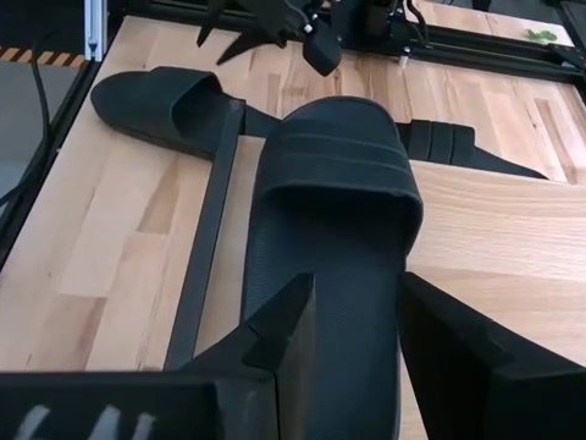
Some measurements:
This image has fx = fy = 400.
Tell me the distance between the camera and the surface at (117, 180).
~42.7 cm.
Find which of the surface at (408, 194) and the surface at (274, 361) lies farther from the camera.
The surface at (408, 194).
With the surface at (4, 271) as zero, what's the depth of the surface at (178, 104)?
~6.9 cm.
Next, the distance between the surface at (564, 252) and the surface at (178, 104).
~38.3 cm.
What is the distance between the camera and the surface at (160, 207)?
~41.4 cm.
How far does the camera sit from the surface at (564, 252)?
~26.0 cm.
